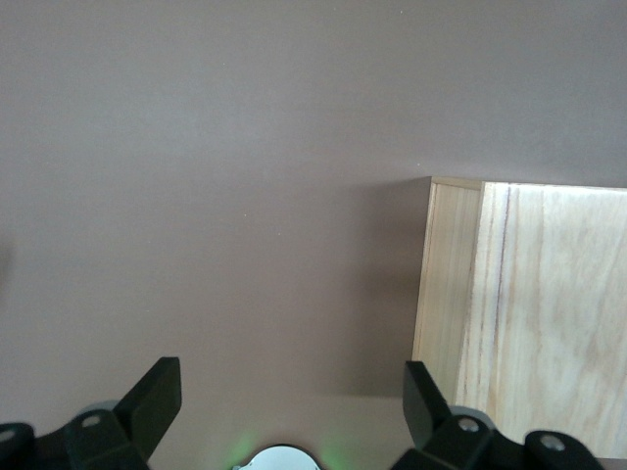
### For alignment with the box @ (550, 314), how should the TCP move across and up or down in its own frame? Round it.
0.29 m to the right; 0.05 m down

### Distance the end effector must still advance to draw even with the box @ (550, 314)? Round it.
0.28 m

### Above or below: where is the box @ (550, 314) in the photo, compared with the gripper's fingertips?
above

